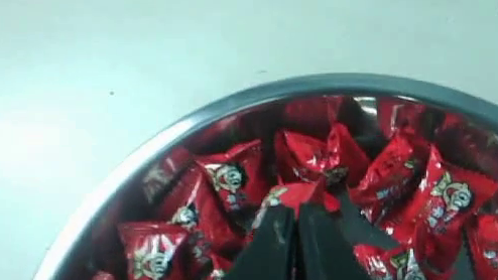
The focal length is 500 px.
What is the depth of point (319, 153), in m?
0.198
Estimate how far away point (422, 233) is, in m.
0.184
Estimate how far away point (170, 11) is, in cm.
25.6
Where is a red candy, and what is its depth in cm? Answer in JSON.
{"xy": [235, 171], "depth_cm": 19.6}
